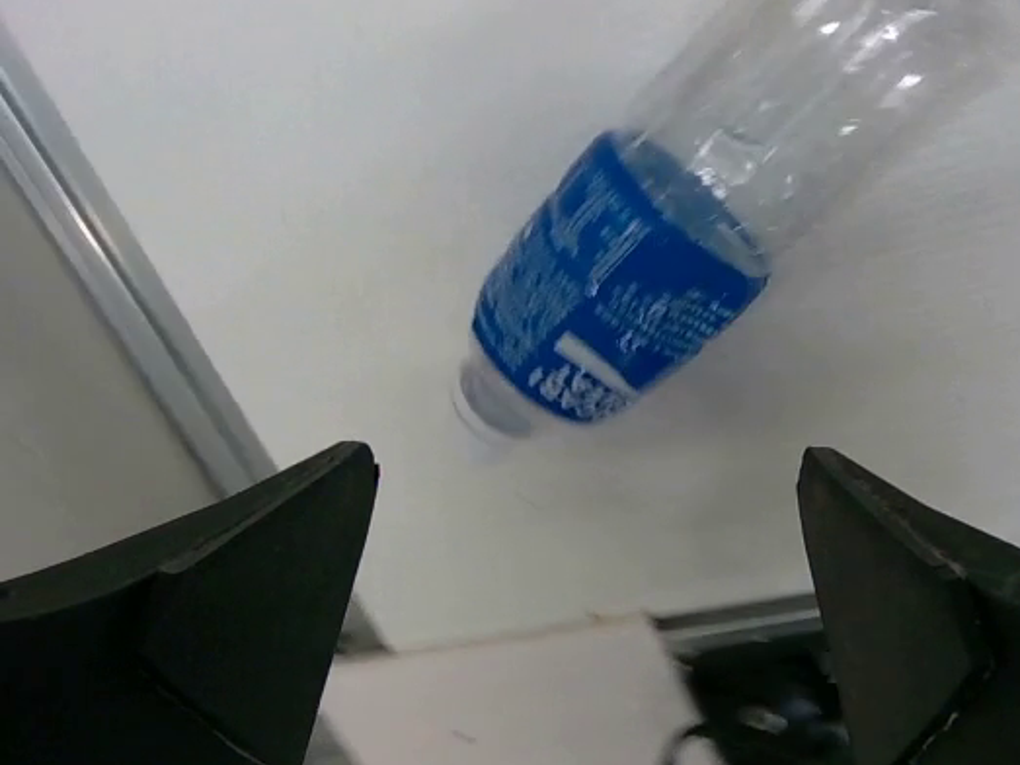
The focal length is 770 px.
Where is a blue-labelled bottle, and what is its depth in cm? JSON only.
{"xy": [872, 28], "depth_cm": 21.6}
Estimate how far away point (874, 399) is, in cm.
26.9
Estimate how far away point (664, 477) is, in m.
0.299
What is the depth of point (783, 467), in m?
0.288
